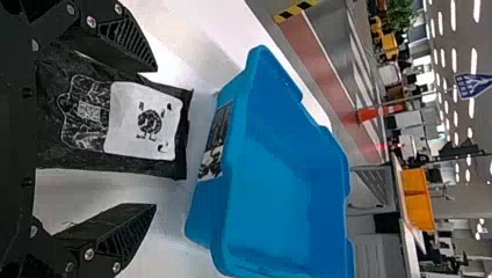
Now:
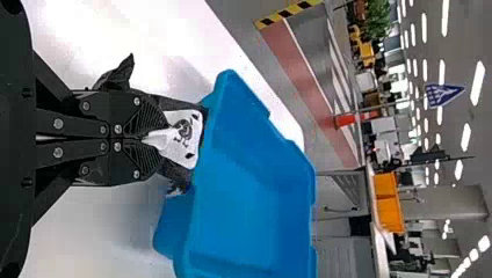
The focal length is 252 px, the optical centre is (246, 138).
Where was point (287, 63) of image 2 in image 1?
[307, 57]
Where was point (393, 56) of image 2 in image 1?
[418, 47]
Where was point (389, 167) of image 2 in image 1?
[415, 163]
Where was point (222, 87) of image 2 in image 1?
[254, 64]
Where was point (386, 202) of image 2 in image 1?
[415, 198]
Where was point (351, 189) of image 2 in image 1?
[376, 185]
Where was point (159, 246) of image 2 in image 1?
[191, 233]
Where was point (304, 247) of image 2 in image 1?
[340, 241]
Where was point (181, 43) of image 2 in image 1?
[208, 23]
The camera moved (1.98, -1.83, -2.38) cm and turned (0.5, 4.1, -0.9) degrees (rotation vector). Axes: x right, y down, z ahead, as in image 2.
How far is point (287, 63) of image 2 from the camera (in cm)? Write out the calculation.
Match in image 1: (307, 57)
Lens distortion: small
With the camera's turn undone = (307, 57) rotated by (-0.5, -4.1, 0.9) degrees = (289, 61)
Disparity in x = 289 - 287 = 2 px, too small to triangulate
Depth: about 306.5 cm
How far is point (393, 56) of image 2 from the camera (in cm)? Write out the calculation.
Match in image 1: (418, 47)
Lens distortion: small
With the camera's turn undone = (418, 47) rotated by (-0.5, -4.1, 0.9) degrees = (394, 56)
Disparity in x = 394 - 393 = 1 px, too small to triangulate
Depth: about 735.6 cm
